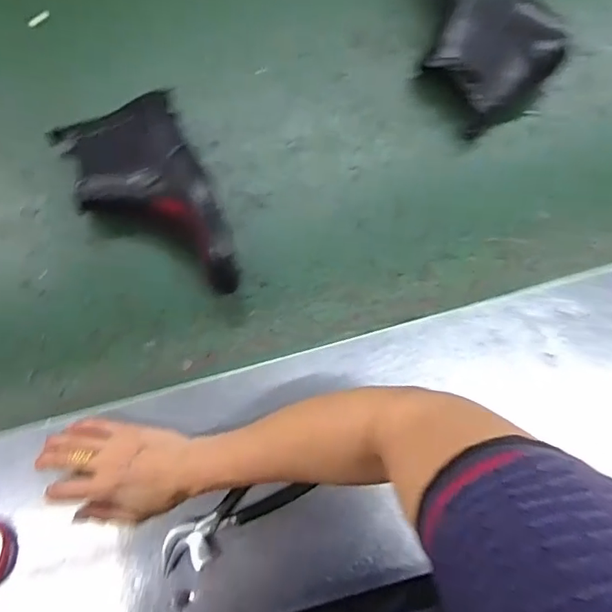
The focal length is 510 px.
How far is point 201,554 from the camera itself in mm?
466

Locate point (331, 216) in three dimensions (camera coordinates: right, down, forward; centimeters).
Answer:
(2.7, -10.3, 60.1)

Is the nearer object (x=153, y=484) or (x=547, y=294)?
(x=153, y=484)

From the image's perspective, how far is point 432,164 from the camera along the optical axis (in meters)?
0.630

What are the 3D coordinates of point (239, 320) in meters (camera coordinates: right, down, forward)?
(-0.075, 0.016, 0.555)

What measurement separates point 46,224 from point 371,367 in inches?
16.00

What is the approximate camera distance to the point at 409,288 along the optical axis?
0.586 m

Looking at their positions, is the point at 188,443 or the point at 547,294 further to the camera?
the point at 547,294

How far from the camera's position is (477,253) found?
23.76 inches

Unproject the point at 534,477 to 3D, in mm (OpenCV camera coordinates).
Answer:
(87, 67, 209)

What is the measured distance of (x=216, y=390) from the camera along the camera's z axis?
1.660 ft

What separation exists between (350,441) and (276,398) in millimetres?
165

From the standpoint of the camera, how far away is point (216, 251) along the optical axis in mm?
512

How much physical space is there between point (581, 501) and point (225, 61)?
88.3cm

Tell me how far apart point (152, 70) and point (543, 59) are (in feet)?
1.904

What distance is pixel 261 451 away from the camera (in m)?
0.417

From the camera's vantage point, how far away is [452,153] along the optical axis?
63.7 cm

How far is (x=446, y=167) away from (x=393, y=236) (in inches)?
4.44

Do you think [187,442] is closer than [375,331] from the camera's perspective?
Yes

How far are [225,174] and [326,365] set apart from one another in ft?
0.825

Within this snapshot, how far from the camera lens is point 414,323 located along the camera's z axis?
0.546 metres
